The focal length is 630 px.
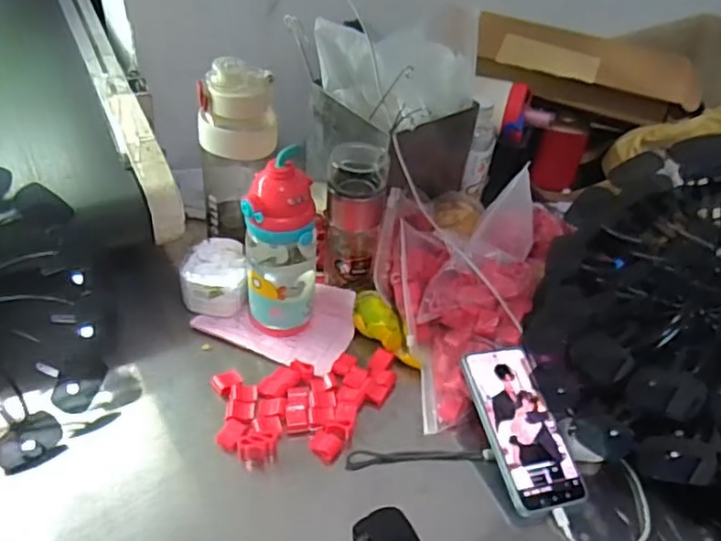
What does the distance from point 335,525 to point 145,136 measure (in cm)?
48.4

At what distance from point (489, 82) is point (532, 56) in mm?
87

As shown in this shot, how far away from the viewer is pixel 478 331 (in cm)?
68.2

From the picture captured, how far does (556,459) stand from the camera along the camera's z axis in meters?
0.601

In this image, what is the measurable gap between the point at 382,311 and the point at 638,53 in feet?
1.769

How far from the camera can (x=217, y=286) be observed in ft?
2.349

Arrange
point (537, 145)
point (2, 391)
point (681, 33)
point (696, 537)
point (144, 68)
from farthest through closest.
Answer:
point (681, 33) > point (537, 145) > point (144, 68) > point (2, 391) > point (696, 537)

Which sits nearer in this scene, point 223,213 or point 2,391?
point 2,391

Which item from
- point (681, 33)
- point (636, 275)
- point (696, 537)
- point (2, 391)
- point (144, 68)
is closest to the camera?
point (696, 537)

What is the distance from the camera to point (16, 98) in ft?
2.466

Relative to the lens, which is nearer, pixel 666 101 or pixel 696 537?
pixel 696 537

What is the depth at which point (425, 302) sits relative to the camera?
686mm

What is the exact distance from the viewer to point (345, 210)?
2.241ft

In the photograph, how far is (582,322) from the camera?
0.660 m

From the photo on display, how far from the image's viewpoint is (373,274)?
2.415ft

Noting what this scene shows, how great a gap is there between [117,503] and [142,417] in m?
0.109

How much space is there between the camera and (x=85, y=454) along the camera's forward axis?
1.993ft

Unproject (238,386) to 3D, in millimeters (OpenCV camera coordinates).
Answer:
(-127, 121, 658)

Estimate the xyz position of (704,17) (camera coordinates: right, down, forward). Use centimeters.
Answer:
(87.9, -64.7, 161.2)

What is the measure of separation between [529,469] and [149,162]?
1.709ft

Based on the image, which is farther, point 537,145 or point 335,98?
point 537,145

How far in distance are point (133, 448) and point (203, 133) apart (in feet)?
1.098

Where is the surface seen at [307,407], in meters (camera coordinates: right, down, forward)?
(-0.053, 0.139, 0.639)
